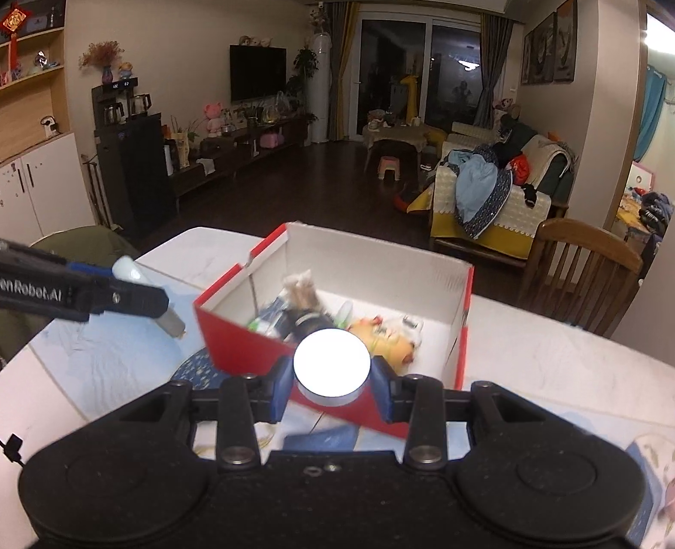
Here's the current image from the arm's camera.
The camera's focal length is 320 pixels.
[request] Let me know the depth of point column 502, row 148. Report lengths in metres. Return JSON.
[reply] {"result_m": 1.915}
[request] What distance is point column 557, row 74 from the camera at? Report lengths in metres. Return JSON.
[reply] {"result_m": 1.675}
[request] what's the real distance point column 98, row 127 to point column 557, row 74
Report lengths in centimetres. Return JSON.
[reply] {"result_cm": 352.0}
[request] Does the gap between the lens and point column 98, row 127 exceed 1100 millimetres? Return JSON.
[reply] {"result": true}
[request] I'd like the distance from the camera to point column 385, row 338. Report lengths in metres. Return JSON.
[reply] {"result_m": 0.332}
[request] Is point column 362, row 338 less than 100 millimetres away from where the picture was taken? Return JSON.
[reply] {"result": false}
